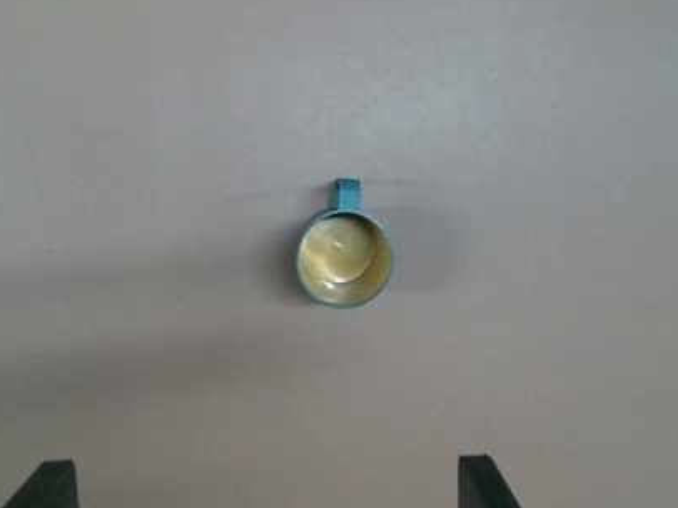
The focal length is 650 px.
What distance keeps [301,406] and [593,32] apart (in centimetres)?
45.7

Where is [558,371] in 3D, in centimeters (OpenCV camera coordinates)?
(21.8, 11.7, 65.4)

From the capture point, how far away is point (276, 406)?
2.112ft

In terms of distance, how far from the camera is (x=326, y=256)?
0.620m

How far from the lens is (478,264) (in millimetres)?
636

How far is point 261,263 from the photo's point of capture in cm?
62.4

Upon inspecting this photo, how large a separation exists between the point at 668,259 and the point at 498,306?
174 mm

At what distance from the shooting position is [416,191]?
62.3cm

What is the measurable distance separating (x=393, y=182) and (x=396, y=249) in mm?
65

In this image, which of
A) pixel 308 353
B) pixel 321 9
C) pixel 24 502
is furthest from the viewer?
pixel 308 353

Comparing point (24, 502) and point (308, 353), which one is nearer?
point (24, 502)

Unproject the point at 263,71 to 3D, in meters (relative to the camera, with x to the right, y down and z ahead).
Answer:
(-0.072, -0.172, 0.600)

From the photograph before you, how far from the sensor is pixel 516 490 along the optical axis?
0.668 m

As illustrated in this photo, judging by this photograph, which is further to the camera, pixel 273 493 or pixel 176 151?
pixel 273 493

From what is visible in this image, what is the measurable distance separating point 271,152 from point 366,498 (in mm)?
359

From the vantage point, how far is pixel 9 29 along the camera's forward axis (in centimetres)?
58.2

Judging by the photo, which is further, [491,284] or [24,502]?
[491,284]

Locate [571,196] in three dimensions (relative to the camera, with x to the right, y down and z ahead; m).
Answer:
(0.225, -0.056, 0.631)

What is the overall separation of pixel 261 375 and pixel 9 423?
25.5 centimetres

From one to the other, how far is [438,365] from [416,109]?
0.821ft

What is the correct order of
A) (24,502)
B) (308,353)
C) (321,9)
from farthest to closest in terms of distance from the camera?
(308,353) → (321,9) → (24,502)

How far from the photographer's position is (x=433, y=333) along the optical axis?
64.2 cm

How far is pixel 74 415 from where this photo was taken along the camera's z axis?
2.079ft
